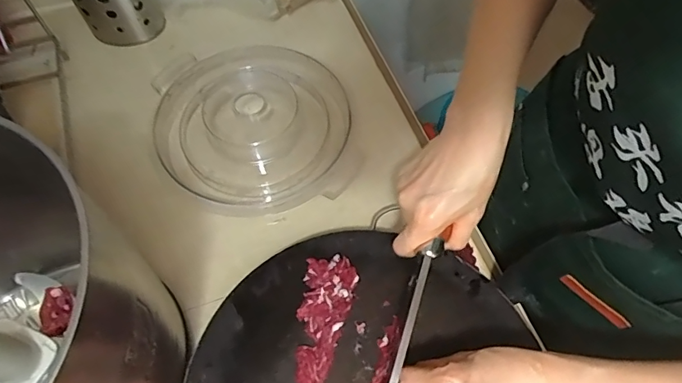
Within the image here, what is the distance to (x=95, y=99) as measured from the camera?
61.8cm

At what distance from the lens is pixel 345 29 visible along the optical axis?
2.295 feet

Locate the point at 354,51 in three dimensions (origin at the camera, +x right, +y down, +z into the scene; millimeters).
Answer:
(20, -217, 698)

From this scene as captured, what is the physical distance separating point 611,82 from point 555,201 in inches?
6.25

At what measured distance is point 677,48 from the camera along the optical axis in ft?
0.755

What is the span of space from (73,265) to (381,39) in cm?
76.2

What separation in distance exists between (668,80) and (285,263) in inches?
13.84

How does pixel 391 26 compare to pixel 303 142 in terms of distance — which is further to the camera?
pixel 391 26

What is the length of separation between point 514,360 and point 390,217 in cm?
21.7

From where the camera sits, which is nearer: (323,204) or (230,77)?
(323,204)

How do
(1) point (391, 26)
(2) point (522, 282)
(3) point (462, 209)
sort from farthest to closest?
(1) point (391, 26)
(2) point (522, 282)
(3) point (462, 209)

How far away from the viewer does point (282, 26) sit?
0.695 m

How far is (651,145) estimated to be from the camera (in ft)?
0.856

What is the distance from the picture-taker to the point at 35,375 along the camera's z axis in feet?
1.210

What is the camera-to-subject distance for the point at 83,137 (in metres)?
0.589

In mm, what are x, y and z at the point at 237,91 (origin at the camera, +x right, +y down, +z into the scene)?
(-144, -139, 625)

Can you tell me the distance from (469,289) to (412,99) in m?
0.859

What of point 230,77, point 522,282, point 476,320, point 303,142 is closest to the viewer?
point 476,320

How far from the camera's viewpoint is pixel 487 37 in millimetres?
375

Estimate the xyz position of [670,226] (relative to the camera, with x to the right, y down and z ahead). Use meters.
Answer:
(0.204, 0.021, 0.279)

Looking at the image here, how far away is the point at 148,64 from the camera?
0.647 meters

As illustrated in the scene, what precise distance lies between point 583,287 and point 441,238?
0.471 feet

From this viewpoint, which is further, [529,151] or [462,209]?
[529,151]
